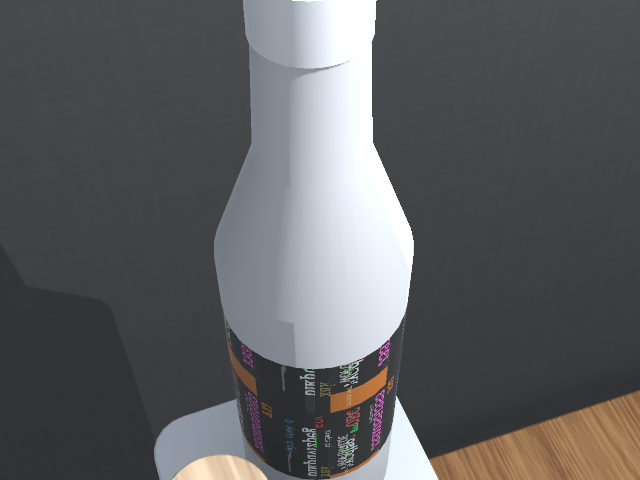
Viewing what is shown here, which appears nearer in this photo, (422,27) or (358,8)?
(358,8)

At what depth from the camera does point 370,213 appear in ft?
0.730

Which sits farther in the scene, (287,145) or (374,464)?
(374,464)

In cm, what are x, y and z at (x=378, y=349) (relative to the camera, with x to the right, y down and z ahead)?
(1.8, 3.3, 25.4)

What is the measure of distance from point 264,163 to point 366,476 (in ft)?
0.513

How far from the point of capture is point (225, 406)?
37.1 centimetres

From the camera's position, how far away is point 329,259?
0.729 ft

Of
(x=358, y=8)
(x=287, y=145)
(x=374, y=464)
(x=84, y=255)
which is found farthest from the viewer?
(x=84, y=255)

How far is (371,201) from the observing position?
22.2cm

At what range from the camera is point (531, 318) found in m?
0.536

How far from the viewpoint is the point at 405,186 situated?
400 mm

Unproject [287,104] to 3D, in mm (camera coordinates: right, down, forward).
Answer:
(-8, -31, 194)

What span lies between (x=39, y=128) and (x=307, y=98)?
154mm

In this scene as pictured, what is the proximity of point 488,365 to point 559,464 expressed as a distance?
0.336 ft

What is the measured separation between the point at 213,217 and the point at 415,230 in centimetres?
11.1

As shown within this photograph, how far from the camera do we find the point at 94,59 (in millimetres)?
294

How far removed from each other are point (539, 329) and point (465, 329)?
6.3cm

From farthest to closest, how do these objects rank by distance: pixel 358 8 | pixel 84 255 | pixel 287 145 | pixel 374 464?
pixel 84 255, pixel 374 464, pixel 287 145, pixel 358 8

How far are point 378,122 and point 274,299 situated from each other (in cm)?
15.3

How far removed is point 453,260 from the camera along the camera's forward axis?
0.459 m

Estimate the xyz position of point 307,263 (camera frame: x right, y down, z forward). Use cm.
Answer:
(-0.3, 0.6, 22.3)

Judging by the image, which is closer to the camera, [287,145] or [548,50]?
[287,145]

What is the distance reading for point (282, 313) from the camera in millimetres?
232
